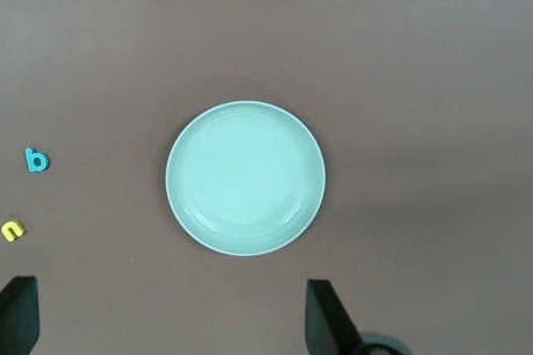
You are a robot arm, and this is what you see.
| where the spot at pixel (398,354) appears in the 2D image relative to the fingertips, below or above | below |
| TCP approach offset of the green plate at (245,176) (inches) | 16.5 |
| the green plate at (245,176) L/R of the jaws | right |
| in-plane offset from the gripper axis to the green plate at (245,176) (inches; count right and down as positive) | [2.5, 2.2] |
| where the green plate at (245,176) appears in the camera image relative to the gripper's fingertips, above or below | above |
